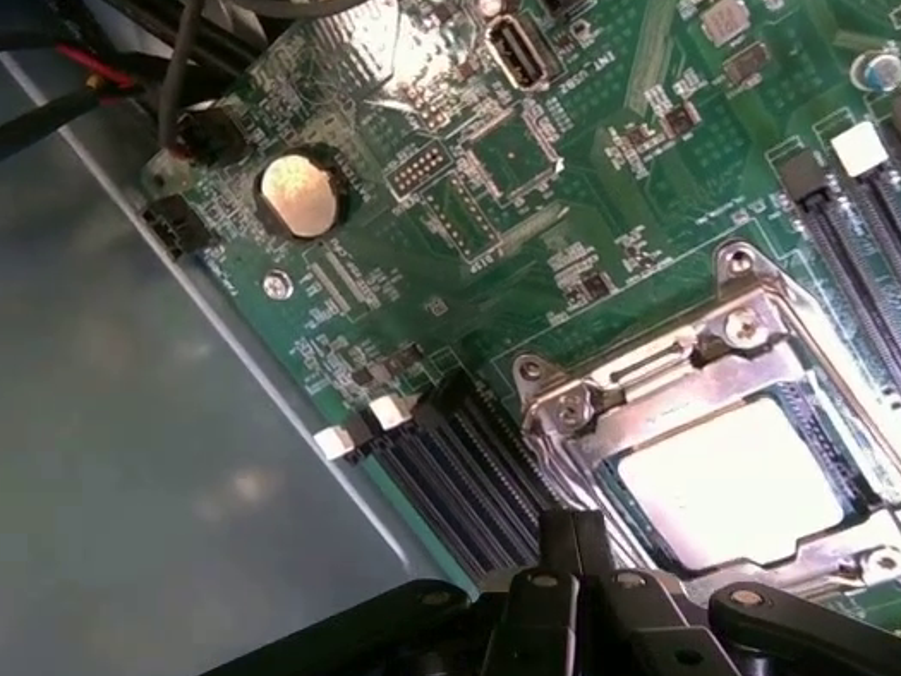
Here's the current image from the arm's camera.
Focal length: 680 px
### Teleop here, how wide is the cpu at pixel (726, 484) so I can set the jaws?
(1) 67 millimetres (2) 42 millimetres
2

